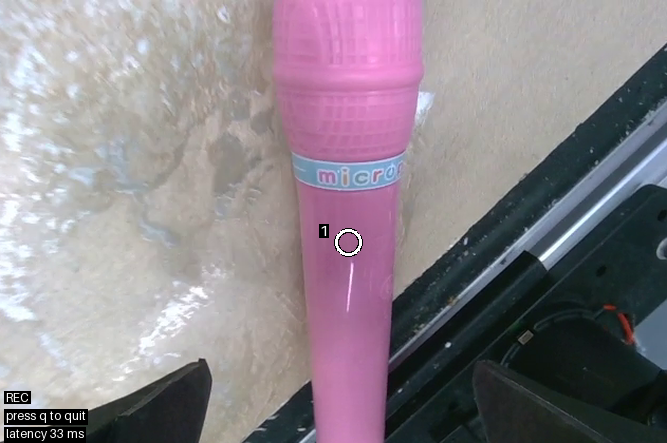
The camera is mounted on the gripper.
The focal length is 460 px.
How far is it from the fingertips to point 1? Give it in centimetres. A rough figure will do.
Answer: 4 cm
